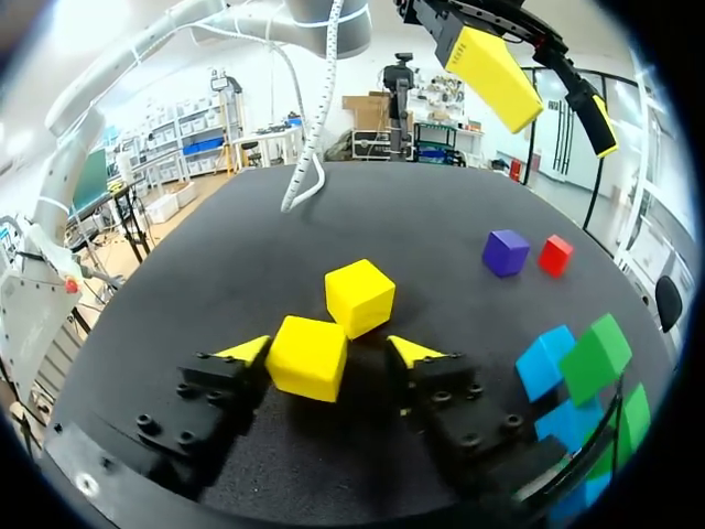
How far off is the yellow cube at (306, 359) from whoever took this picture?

0.088 m

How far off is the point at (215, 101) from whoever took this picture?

3.109 m

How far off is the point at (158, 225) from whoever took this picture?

2.183 m

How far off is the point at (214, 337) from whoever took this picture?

0.130 m

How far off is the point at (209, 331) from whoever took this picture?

0.134 m

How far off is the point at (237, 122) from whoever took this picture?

3.474 m

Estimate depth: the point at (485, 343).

0.118 m

